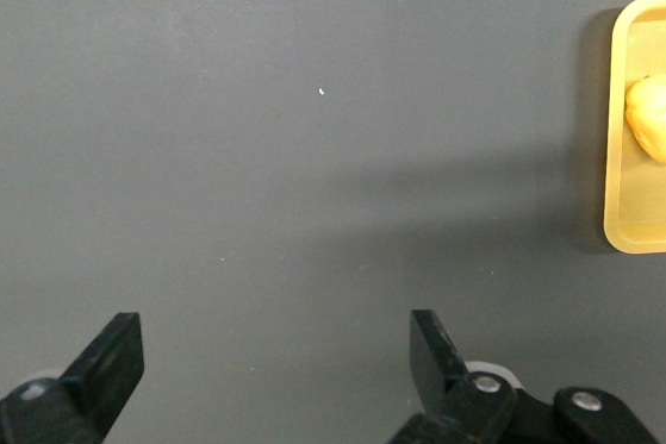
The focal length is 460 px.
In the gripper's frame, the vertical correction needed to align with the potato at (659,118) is 3 inches up.
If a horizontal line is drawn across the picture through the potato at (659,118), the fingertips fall below it.
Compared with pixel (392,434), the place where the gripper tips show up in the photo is higher.
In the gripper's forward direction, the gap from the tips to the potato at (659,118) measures 11 inches.
